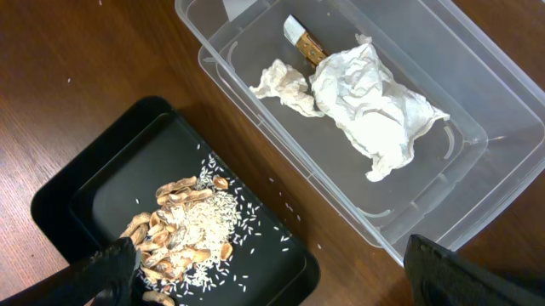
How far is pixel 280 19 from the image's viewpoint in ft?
1.15

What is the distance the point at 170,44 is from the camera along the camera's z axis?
1.145 ft

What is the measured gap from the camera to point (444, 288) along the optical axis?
0.247ft

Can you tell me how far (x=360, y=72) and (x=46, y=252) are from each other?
41.4cm

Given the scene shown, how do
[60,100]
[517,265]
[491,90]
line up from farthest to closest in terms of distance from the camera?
[60,100] → [517,265] → [491,90]

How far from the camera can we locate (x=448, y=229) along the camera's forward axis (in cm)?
23.5

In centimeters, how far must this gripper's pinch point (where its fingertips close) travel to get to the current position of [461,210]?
23.1

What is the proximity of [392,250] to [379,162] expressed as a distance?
11.3cm

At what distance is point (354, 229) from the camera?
1.049 ft

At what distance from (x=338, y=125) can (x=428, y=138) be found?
0.11 metres

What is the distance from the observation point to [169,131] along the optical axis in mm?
334

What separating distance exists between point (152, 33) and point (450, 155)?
0.40 metres

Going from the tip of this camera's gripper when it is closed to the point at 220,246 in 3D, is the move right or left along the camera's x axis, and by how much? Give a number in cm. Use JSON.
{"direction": "left", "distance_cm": 6.0}

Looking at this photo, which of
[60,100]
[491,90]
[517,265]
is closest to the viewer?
[491,90]

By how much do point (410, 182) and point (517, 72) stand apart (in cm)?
14.3

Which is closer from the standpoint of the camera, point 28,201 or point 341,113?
point 341,113

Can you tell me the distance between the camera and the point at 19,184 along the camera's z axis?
1.089 feet

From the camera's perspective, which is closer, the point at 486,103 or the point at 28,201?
the point at 486,103

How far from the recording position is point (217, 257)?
0.32 meters

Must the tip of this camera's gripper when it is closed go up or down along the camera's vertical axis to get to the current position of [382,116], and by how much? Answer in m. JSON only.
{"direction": "up", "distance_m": 0.073}

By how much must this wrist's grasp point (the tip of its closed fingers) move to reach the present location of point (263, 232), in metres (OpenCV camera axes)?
(-0.011, 0.057, 0.225)

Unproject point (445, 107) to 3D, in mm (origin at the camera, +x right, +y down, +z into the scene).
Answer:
(206, -56, 328)

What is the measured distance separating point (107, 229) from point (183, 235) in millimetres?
93

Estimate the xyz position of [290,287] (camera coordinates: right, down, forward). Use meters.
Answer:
(0.019, 0.151, 0.310)

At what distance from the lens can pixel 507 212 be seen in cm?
32.1

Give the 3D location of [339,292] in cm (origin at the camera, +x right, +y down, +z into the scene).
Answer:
(7.5, 15.8, 31.3)
